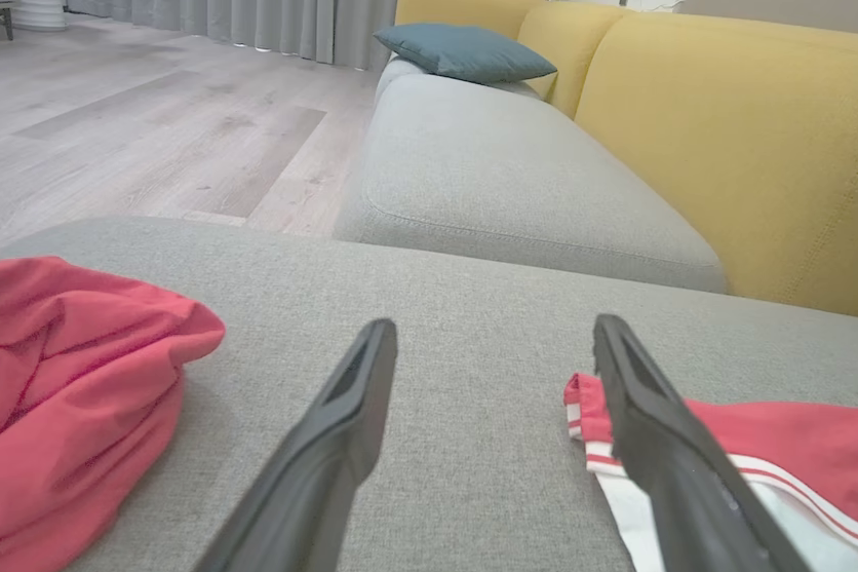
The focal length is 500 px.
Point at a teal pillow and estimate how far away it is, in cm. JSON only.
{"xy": [466, 52], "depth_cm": 158.8}
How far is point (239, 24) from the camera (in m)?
3.176
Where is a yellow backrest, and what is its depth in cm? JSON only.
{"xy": [808, 135], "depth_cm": 67.8}
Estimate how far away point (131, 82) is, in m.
1.970
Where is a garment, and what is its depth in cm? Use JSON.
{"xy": [10, 366], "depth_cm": 17.6}
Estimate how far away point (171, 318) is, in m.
0.210
